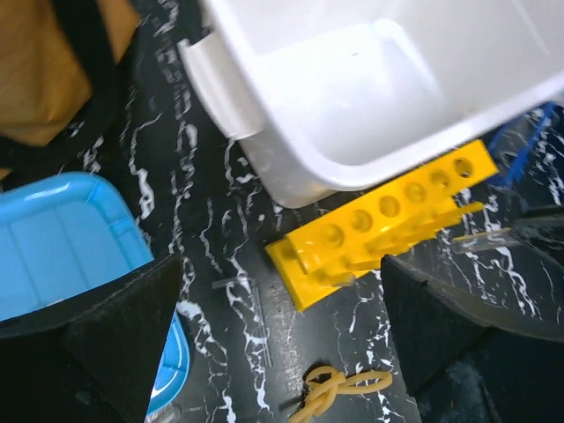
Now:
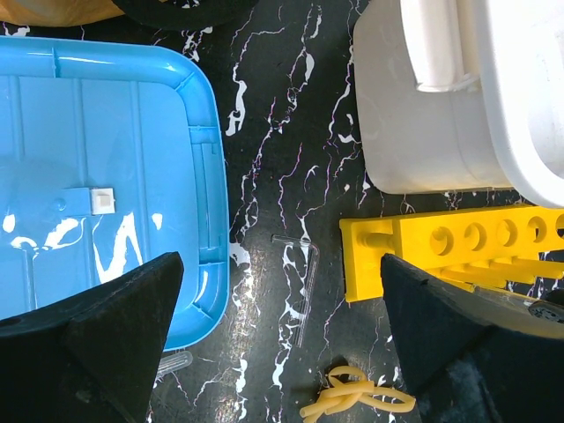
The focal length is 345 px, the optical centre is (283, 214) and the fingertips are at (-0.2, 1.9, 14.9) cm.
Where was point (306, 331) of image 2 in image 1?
[272, 351]
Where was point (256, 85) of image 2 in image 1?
[154, 167]
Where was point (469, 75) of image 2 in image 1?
[262, 118]
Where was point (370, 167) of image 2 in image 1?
[273, 194]
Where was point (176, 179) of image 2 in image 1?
[112, 270]
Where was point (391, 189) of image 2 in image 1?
[298, 204]
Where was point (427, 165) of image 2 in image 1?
[294, 182]
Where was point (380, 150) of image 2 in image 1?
[277, 176]
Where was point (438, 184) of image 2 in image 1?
[321, 190]
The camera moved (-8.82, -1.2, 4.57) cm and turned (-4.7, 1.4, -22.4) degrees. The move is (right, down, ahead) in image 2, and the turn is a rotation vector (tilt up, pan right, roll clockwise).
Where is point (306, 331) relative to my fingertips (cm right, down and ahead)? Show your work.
Match in image 1: (272, 351)
Lens distortion: small
Without the rotation = (272, 351) rotated by (4.7, -1.4, 22.4) degrees = (219, 305)
Parallax in x = 219 − 306 = -87 px
Pixels from centre = 219 − 283 = -64 px
Depth = (focal length × move right − pixels from centre × move ahead) ÷ parallax = (345 × (-8.82) − (-64) × 4.57) ÷ (-87) = (-3042.9 − (-292.48)) ÷ (-87) = -2750.42 ÷ (-87) = 31.6 cm
Right of the camera = (x − centre x) × depth ÷ focal length = (306 − 283) × 31.6 ÷ 345 = 2.1 cm
Down from the camera = (y − centre y) × depth ÷ focal length = (331 − 214) × 31.6 ÷ 345 = 10.7 cm
Offset = (right, down, depth) − fingertips = (2.1, 10.7, 31.6) − (-0.2, 1.9, 14.9) = (2.3, 8.8, 16.7) cm
Between the fingers? no
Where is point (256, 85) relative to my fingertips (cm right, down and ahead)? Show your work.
Match in image 1: (154, 167)
Lens distortion: small
Without the rotation = (154, 167) rotated by (4.7, -1.4, 22.4) degrees = (176, 89)
Parallax in x = 176 − 256 = -80 px
Pixels from centre = 176 − 283 = -107 px
Depth = (focal length × move right − pixels from centre × move ahead) ÷ parallax = (345 × (-8.82) − (-107) × 4.57) ÷ (-80) = (-3042.9 − (-488.99)) ÷ (-80) = -2553.91 ÷ (-80) = 31.9 cm
Right of the camera ≈ -2.5 cm
Down from the camera ≈ -12.1 cm
Offset = (right, down, depth) − fingertips = (-2.5, -12.1, 31.9) − (-0.2, 1.9, 14.9) = (-2.3, -14.0, 17.0) cm
Between the fingers? no
